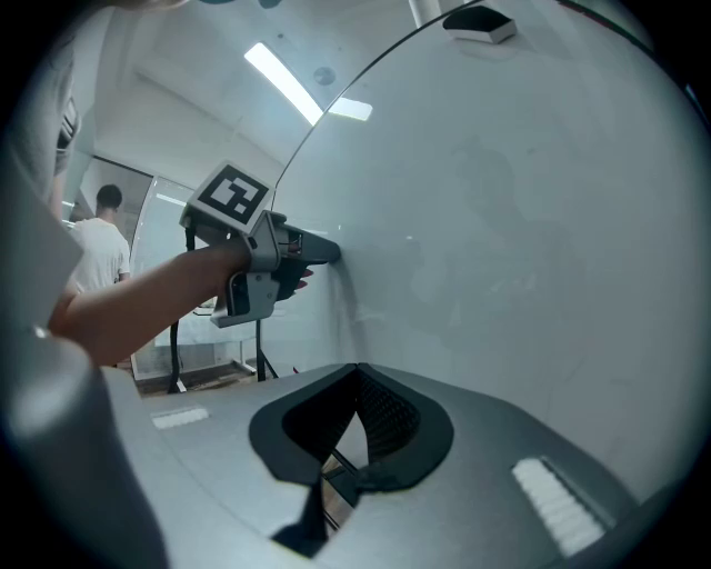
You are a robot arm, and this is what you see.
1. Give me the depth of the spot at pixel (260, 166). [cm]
around 214.8 centimetres
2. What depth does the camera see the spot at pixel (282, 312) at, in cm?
around 44.7 centimetres
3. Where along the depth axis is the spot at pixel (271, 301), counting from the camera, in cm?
around 15.8 centimetres
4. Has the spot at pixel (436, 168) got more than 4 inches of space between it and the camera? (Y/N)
Y
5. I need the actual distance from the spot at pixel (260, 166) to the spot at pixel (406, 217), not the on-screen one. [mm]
around 3111 millimetres
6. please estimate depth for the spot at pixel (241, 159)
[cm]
around 187.6 centimetres
